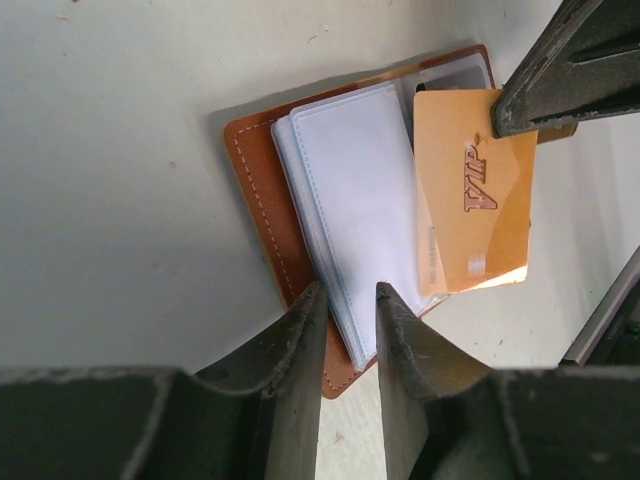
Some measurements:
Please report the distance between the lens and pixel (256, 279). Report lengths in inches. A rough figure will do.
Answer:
The camera is 6 inches from pixel (256, 279).
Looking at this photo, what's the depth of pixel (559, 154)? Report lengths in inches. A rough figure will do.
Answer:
Close to 11 inches.
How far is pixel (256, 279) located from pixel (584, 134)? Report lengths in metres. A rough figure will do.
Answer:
Somewhere around 0.28 metres.
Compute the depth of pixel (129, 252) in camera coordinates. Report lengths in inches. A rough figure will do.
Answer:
Somewhere near 5 inches.
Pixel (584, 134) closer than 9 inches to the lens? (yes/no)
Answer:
no
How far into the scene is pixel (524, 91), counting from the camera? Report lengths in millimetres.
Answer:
It's about 161 millimetres away.
